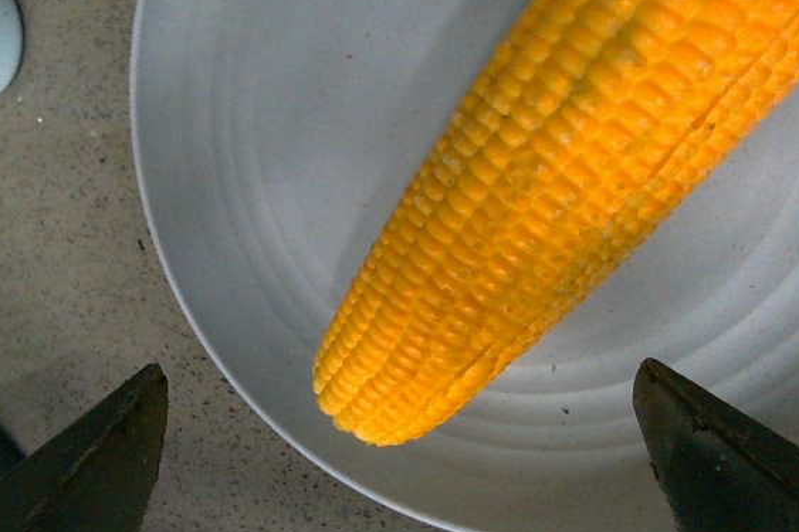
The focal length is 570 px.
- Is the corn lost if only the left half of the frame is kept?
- yes
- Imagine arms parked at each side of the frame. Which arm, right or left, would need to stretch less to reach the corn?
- right
